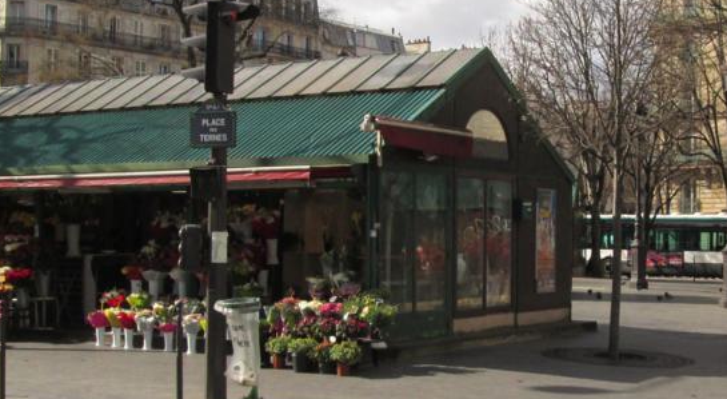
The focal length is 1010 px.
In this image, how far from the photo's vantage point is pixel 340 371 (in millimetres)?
12651

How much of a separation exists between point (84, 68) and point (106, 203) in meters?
25.5

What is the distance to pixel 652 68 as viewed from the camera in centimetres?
1508

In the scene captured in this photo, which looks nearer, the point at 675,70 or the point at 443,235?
the point at 443,235

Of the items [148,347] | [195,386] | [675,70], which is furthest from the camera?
[675,70]

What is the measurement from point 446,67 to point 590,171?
26.5 metres

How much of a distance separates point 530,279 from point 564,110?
307cm

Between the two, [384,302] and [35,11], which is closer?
[384,302]

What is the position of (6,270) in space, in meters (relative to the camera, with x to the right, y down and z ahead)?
(-5.66, 1.12, 16.45)

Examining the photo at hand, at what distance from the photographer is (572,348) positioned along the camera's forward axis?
1583cm

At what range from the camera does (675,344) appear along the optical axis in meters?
16.8

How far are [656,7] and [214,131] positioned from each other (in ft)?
27.1

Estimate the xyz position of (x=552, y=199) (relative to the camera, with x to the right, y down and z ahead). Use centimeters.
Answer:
(337, 0, 1787)

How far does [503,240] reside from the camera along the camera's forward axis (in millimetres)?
16509

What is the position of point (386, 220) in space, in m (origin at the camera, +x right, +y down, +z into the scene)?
(0.31, 0.29, 13.91)

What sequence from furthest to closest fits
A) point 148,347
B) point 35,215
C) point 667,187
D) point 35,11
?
point 35,11, point 667,187, point 35,215, point 148,347

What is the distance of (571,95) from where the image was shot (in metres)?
16.4

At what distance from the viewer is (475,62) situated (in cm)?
1584

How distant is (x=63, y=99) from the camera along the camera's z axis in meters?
20.6

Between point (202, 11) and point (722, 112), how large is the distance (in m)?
27.5

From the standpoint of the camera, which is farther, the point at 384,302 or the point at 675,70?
the point at 675,70

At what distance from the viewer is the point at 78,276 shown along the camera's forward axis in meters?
18.5

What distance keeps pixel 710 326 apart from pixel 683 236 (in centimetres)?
3052
